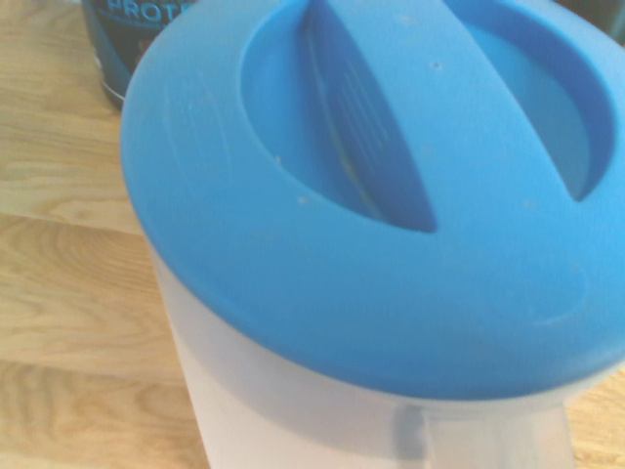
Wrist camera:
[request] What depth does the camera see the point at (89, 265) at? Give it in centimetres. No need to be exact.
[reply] 38 cm
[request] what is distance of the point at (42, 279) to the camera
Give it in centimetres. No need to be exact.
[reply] 37 cm
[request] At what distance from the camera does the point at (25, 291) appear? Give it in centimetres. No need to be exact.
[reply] 36 cm
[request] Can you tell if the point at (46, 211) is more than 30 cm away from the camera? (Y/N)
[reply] Y
